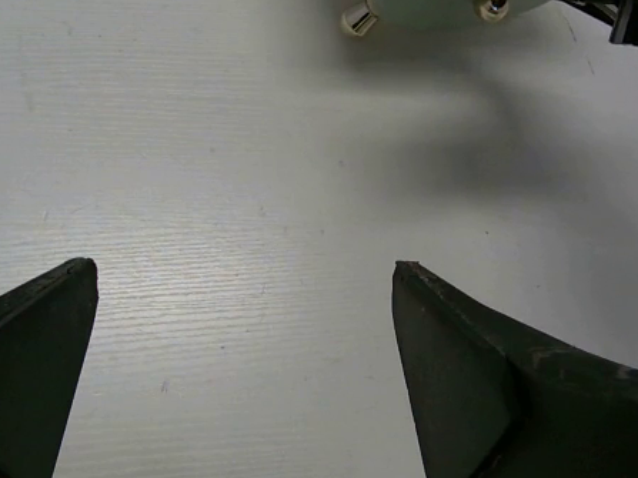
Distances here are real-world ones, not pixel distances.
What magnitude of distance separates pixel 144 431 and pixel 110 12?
0.907 ft

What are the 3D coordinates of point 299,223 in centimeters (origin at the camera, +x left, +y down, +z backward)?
(1.4, -1.0, -36.8)

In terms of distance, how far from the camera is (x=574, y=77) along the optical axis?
0.488m

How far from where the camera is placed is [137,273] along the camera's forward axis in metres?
0.325

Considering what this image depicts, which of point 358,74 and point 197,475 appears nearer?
point 197,475

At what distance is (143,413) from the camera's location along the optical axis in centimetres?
30.4

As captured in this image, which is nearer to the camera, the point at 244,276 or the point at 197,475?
the point at 197,475

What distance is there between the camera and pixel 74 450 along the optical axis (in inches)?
11.34

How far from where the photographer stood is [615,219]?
454 millimetres

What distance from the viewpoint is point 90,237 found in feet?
1.057

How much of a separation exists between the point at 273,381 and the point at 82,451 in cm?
11.1

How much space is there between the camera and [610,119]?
1.596 feet

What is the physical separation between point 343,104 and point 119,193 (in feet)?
0.566

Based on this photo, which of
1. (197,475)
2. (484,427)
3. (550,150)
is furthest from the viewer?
(550,150)

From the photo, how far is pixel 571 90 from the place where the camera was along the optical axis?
0.483 meters

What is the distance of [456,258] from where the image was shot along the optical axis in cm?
39.7

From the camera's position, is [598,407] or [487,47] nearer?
[598,407]

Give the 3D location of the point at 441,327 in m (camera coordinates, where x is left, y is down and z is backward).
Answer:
(-0.023, 0.017, -0.111)

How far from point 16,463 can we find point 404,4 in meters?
0.359

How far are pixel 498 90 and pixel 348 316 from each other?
0.756ft

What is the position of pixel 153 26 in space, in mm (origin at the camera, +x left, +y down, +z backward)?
(116, -150, -377)

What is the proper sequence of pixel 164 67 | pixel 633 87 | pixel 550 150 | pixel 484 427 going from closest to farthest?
pixel 484 427 < pixel 164 67 < pixel 550 150 < pixel 633 87

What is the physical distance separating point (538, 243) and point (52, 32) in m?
0.372
